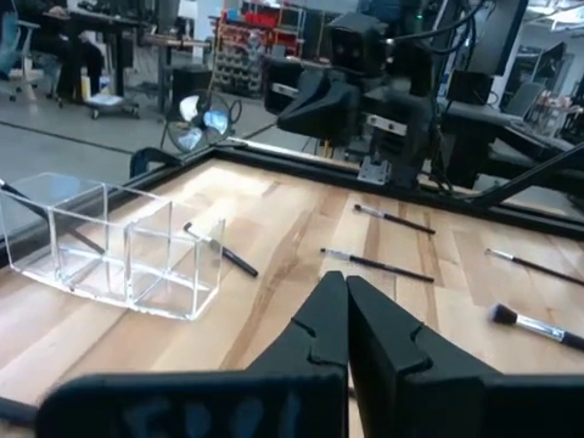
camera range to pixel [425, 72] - 14 in.
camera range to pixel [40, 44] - 128 in.
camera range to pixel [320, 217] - 17 in.
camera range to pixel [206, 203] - 17 in.
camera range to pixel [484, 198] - 20 in.
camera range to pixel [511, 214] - 20 in.
